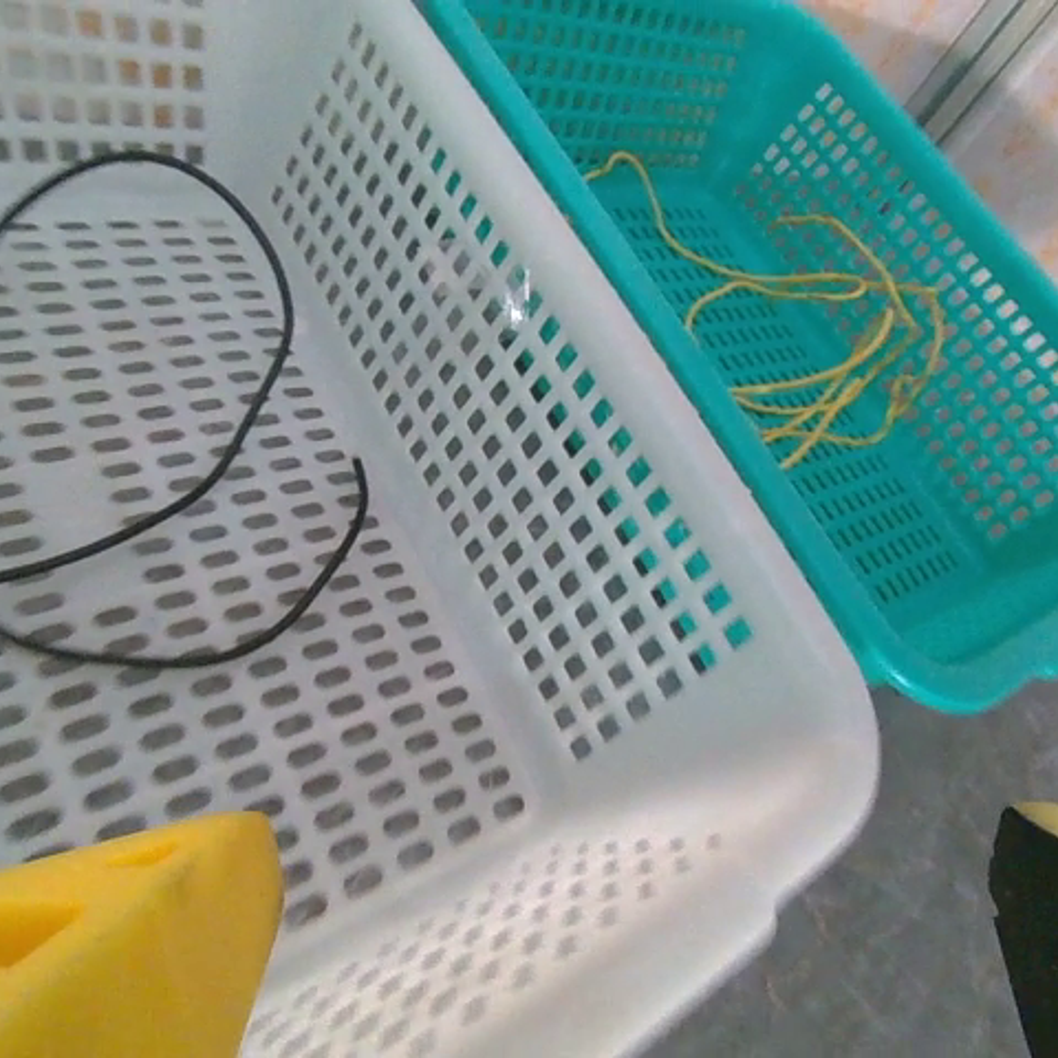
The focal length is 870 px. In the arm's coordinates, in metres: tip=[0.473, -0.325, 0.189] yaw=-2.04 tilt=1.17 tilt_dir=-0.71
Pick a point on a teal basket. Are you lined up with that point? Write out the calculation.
Teal basket: pixel (975, 549)
Where the gripper would land if lowered vertically: (383, 1000)
Gap right in the picture ~ 0.277 m
Gap up in the picture ~ 0.230 m
Picture right, in the arm's axes = (cos(yaw), sin(yaw)) = (cos(-2.04), sin(-2.04)) = (-0.452, -0.892)
Picture up, in the arm's axes = (-sin(yaw), cos(yaw)) = (0.892, -0.452)
Move = gap right * picture right + gap up * picture up = 0.277 * (-0.452, -0.892) + 0.230 * (0.892, -0.452) = (0.080, -0.351) m
Target = tip + move = (0.473, -0.325) + (0.080, -0.351) = (0.553, -0.676) m
Distance to move = sqrt(0.080**2 + (-0.351)**2) = 0.360 m
Lined up (within 0.02 m)? 0.360 >= 0.02, so no
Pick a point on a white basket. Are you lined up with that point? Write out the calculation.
White basket: pixel (558, 737)
Where the gripper would land if lowered vertically: (383, 1000)
Gap right in the picture ~ 0.053 m
Gap up in the picture ~ 0.083 m
Picture right, in the arm's axes = (cos(yaw), sin(yaw)) = (cos(-2.04), sin(-2.04)) = (-0.452, -0.892)
Picture up, in the arm's axes = (-sin(yaw), cos(yaw)) = (0.892, -0.452)
Move = gap right * picture right + gap up * picture up = 0.053 * (-0.452, -0.892) + 0.083 * (0.892, -0.452) = (0.050, -0.085) m
Target = tip + move = (0.473, -0.325) + (0.050, -0.085) = (0.523, -0.410) m
Distance to move = sqrt(0.050**2 + (-0.085)**2) = 0.099 m
Lined up (within 0.02 m)? 0.099 >= 0.02, so no
